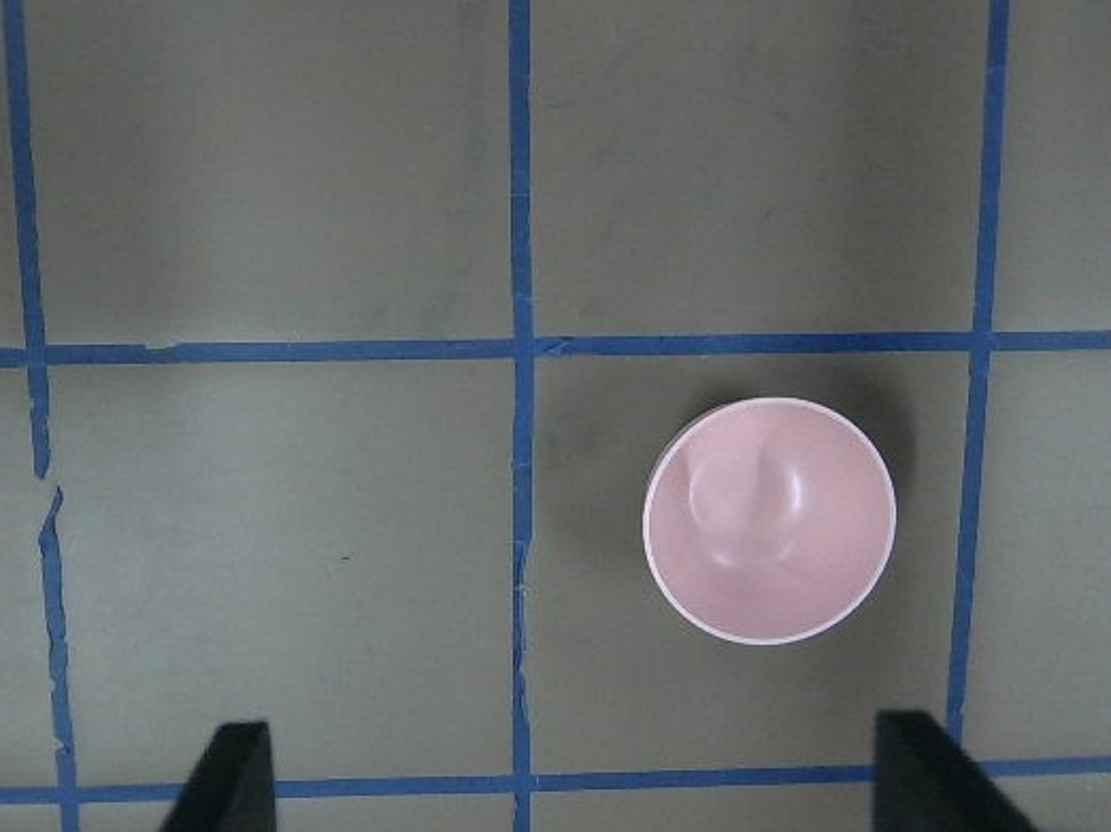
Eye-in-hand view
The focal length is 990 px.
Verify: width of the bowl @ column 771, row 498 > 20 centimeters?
Nope.

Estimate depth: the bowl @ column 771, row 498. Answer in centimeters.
Approximately 51.3 centimeters.

